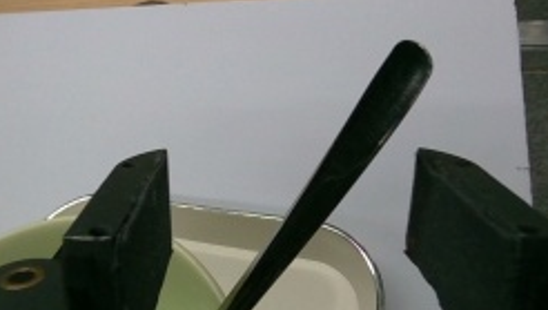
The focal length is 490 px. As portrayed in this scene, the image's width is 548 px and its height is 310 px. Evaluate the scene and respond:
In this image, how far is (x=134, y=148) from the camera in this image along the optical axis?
0.818 ft

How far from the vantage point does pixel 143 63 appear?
29.3cm

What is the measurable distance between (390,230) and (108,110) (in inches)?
6.75

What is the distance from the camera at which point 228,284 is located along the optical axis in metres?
0.188

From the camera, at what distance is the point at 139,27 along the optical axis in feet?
1.045

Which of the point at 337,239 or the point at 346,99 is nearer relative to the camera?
the point at 337,239

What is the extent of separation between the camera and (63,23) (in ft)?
1.129

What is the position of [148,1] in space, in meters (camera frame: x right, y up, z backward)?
(-0.099, 0.120, -0.374)

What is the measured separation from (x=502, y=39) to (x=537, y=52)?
0.931 meters

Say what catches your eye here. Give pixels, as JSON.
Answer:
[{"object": "dark spoon handle", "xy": [359, 137]}]

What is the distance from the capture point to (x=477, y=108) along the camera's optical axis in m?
0.220

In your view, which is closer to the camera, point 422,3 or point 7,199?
point 7,199

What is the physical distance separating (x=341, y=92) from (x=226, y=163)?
2.68 inches

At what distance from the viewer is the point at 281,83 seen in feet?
0.840

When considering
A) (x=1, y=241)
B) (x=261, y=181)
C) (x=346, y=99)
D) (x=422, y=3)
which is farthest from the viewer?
(x=422, y=3)

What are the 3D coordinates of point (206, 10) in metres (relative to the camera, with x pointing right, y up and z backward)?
(-0.045, 0.095, -0.315)

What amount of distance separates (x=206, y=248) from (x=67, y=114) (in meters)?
0.137

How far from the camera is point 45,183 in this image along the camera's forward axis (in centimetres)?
24.7
